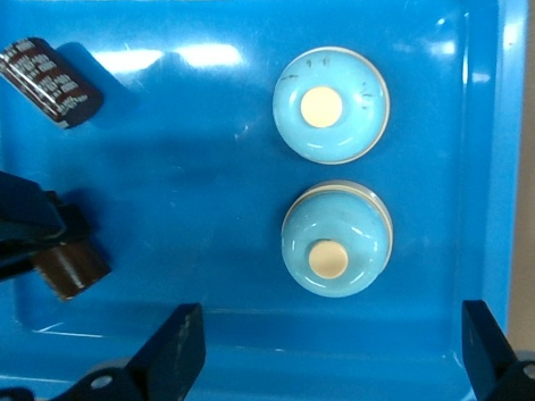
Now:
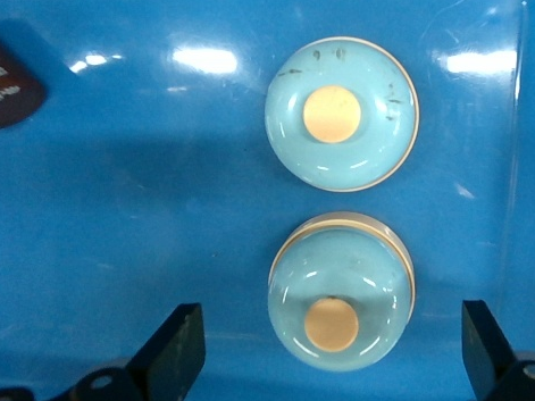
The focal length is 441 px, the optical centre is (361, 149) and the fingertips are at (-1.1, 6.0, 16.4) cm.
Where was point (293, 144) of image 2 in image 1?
[295, 130]
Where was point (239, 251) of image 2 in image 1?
[257, 213]
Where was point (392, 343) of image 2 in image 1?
[374, 276]
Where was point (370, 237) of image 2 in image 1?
[355, 197]
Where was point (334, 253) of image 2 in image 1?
[328, 209]
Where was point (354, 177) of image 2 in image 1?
[341, 152]
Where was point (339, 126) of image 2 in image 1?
[327, 115]
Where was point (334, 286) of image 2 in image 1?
[329, 232]
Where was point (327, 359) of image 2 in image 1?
[326, 287]
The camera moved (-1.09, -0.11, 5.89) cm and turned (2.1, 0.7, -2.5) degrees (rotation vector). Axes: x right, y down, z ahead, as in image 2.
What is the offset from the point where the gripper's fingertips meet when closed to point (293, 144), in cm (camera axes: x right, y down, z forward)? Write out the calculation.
Match in image 1: (295, 130)
Lens distortion: small
With the camera's turn undone = (295, 130) rotated by (-2.1, -0.7, 2.5) degrees = (290, 143)
Shift in x = 290 - 293 = -3 px, too small to triangulate
Depth by eye ≈ 16.2 cm
Right of the camera = (x - centre x) × depth / focal length = (293 - 361) × 16.2 / 441 = -2.5 cm
Down from the camera = (y - centre y) × depth / focal length = (144 - 149) × 16.2 / 441 = -0.2 cm
From the fingertips = (right, down, depth) - fingertips = (-2.5, -0.2, 16.2) - (-1.1, 6.0, 16.4) = (-1.4, -6.2, -0.2) cm
Between the fingers? no
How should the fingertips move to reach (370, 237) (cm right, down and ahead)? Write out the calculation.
Match in image 1: (355, 197)
Lens distortion: small
With the camera's turn undone = (355, 197) rotated by (-2.1, -0.7, 2.5) degrees = (347, 213)
Shift in y = 213 - 237 = -24 px
Pixels from centre = 213 - 149 = 64 px
Depth = (focal length × move down - pixels from centre × move ahead) / shift = (441 × (-0.11) - 64 × 5.89) / (-24) = (-48.51 - 376.96) / (-24) = -425.47 / (-24) = 17.7 cm
Right of the camera = (x - centre x) × depth / focal length = (370 - 361) × 17.7 / 441 = 0.4 cm
Down from the camera = (y - centre y) × depth / focal length = (237 - 149) × 17.7 / 441 = 3.5 cm
From the fingertips = (right, down, depth) - fingertips = (0.4, 3.5, 17.7) - (-1.1, 6.0, 16.4) = (1.5, -2.5, 1.3) cm
Between the fingers? no
